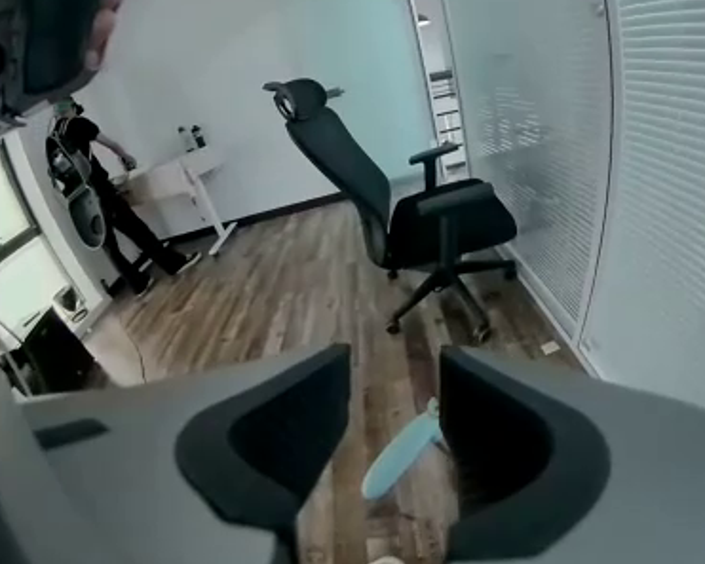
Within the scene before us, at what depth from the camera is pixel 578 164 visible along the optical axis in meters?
0.611

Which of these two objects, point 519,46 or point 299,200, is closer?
point 519,46

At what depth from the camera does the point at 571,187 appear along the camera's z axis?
0.687 metres

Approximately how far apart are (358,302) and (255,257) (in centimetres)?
110.3

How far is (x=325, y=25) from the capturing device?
1.720m

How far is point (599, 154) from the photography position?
51.5 centimetres

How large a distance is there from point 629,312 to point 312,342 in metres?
1.253

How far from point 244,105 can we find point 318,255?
59.06 inches

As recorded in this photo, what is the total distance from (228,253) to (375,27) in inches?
89.31

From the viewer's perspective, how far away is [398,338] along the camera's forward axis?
4.199 feet

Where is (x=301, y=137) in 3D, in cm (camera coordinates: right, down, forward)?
(-16.9, -43.3, 80.5)

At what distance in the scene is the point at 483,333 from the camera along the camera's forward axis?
3.585 feet

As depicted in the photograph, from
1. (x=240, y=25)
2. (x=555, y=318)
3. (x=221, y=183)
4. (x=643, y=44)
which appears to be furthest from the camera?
(x=221, y=183)

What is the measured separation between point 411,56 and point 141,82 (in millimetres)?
2519

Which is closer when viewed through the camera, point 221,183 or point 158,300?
point 158,300

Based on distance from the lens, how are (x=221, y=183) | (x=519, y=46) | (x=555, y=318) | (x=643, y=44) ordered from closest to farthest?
(x=643, y=44), (x=519, y=46), (x=555, y=318), (x=221, y=183)

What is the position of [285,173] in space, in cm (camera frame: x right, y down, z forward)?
(-63.8, -97.3, 251.4)

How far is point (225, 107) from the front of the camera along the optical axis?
2.150 m

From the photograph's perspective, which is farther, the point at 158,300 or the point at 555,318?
the point at 158,300

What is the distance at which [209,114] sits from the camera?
2.189 metres

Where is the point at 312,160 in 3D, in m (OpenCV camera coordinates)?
(-0.132, -0.369, 0.833)

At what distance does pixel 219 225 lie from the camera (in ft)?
8.369

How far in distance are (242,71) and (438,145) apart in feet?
6.134
